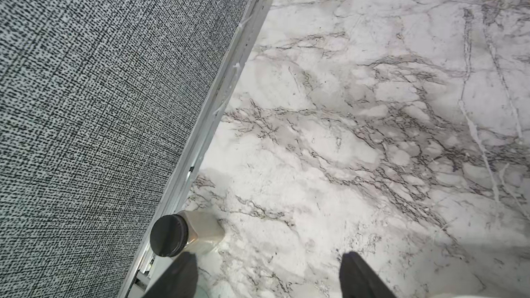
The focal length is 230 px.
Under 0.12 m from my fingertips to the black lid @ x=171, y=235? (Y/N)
N

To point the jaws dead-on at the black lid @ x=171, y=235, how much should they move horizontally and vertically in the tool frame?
0.102 m left, then 0.125 m down

